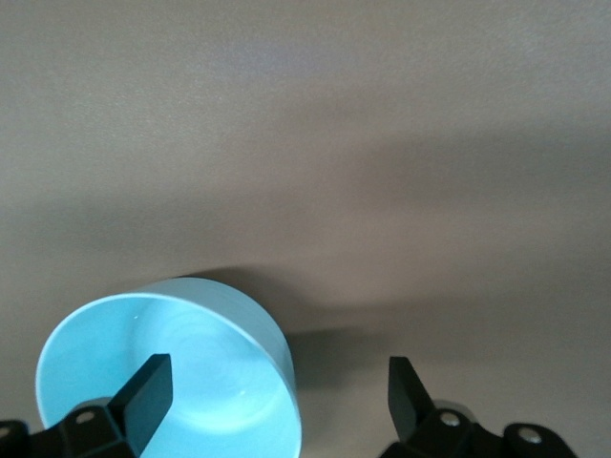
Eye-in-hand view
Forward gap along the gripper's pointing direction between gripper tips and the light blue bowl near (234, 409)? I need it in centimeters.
3.5cm
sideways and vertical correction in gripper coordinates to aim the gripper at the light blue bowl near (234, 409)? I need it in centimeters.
3.0cm to the left, 4.4cm down
